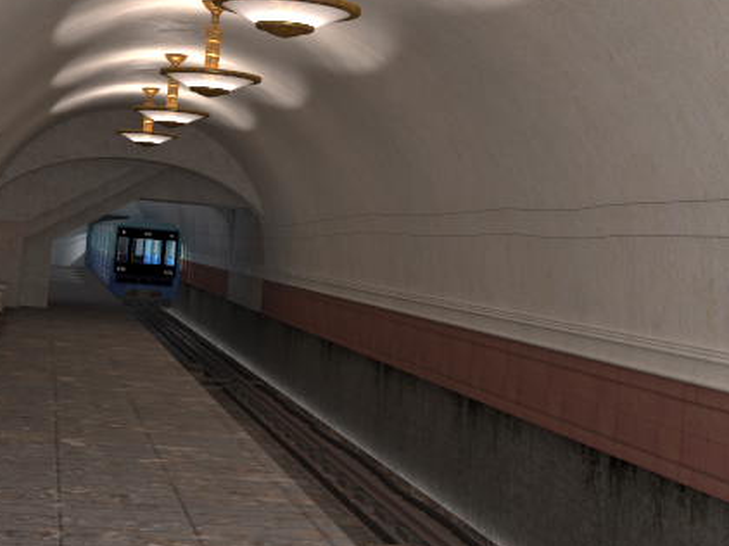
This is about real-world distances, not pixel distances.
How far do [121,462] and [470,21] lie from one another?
4297mm

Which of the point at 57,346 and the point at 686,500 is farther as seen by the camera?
the point at 57,346

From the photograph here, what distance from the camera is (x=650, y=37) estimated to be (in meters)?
9.50

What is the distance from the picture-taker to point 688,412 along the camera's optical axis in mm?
10409

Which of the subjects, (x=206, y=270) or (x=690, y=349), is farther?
(x=206, y=270)

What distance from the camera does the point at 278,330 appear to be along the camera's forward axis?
28.6m

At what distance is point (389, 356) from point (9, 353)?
485 cm

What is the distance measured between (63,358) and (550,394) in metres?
8.22

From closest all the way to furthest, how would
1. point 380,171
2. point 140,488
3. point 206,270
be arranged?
1. point 140,488
2. point 380,171
3. point 206,270

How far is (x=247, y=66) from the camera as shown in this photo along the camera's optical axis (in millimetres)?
19329

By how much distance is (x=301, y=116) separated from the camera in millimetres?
20594

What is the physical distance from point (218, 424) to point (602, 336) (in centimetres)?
379

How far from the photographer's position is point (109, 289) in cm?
4657

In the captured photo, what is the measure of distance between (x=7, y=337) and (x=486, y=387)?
31.0 feet

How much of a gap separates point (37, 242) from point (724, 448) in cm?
2317

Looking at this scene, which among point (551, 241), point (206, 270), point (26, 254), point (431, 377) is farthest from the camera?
point (206, 270)

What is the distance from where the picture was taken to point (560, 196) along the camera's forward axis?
41.4 feet

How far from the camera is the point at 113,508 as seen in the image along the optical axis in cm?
918

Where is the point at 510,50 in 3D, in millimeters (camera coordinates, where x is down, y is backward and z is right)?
(-1708, -11793, 1119)

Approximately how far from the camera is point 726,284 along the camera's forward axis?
9.86 meters

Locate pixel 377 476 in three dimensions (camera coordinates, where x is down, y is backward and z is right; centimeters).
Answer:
(242, -1842, 15)

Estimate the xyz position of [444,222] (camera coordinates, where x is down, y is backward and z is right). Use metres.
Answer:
(-0.55, -16.44, 0.85)
